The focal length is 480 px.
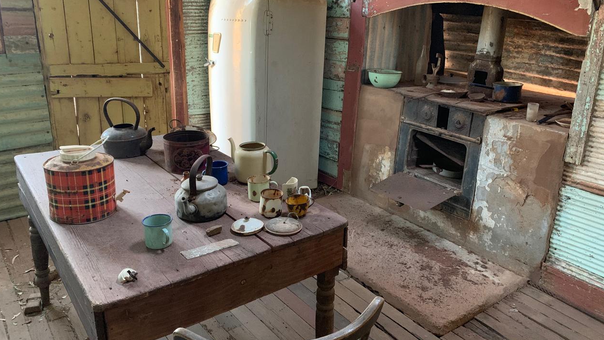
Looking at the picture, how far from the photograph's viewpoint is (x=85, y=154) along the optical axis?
1.93m

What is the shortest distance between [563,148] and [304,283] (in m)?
1.82

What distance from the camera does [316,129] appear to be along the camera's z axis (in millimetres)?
4539

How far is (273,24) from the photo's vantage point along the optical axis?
3976 mm

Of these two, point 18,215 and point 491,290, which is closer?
point 491,290

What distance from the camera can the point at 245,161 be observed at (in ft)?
7.71

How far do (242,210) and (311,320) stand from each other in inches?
40.7

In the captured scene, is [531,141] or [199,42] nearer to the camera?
[531,141]

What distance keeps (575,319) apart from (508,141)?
3.80 feet

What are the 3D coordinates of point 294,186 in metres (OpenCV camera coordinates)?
(-0.04, 0.08, 2.20)

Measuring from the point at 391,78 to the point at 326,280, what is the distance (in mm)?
2393

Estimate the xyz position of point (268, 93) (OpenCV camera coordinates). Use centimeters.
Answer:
(-29, -66, 416)

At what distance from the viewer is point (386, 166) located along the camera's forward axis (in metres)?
4.18

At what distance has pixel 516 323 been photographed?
2.84m

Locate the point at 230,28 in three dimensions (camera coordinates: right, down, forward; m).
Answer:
(-0.61, -1.21, 4.09)

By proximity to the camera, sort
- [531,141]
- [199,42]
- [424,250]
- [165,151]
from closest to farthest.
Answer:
[165,151] → [531,141] → [424,250] → [199,42]

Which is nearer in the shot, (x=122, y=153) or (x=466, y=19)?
(x=122, y=153)

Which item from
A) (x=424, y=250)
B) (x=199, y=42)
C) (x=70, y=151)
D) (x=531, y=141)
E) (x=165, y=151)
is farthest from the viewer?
(x=199, y=42)

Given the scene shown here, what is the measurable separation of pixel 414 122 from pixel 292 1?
143 centimetres

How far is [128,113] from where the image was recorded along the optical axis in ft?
14.1

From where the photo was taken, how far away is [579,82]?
2.79 metres

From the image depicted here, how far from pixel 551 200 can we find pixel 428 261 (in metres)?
0.92

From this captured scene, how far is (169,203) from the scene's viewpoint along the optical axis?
2173 millimetres
